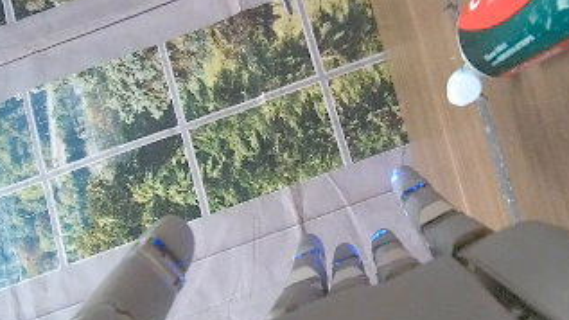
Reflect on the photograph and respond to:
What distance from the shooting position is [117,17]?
605mm

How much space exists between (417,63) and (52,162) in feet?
1.612

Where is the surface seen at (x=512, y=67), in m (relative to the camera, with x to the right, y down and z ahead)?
(0.095, -0.035, 0.160)

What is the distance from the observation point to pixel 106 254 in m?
0.553

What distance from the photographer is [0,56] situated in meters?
0.624

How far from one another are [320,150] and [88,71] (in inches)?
13.31

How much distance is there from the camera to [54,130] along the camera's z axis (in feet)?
1.940

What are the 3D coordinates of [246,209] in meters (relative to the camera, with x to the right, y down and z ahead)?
(-0.047, 0.061, 0.536)

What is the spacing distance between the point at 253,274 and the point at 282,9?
33.0 cm

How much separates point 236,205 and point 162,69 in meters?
0.203

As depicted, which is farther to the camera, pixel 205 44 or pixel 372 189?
pixel 205 44

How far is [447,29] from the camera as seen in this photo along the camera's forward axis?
0.950 ft

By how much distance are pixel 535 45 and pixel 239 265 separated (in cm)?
44.6

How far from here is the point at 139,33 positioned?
597mm

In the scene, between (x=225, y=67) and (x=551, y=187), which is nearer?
(x=551, y=187)

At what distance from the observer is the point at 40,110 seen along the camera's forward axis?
0.599 meters

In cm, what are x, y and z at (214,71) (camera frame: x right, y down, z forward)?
(-9.2, -11.0, 57.3)

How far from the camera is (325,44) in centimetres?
55.4

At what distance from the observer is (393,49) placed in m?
0.475

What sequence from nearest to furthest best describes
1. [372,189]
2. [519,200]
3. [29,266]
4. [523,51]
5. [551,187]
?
[523,51], [551,187], [519,200], [372,189], [29,266]

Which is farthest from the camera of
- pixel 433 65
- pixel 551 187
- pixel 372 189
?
pixel 372 189

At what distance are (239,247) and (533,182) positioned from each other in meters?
0.387

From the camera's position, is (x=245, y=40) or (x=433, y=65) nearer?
(x=433, y=65)
